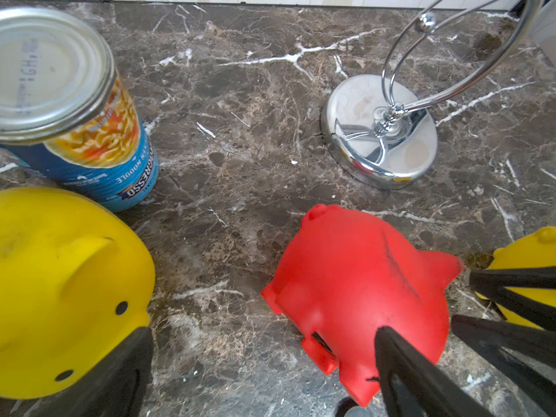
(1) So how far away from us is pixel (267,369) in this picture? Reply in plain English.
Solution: From the viewpoint of this photo, pixel (267,369) is 8 inches away.
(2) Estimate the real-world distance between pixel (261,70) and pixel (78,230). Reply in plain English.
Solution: As the crow flies, pixel (261,70) to pixel (78,230) is 11 inches.
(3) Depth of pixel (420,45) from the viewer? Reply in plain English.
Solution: Relative to the camera, pixel (420,45) sits at a depth of 15 inches.
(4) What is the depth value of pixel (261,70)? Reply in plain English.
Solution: The range from the camera to pixel (261,70) is 12 inches.
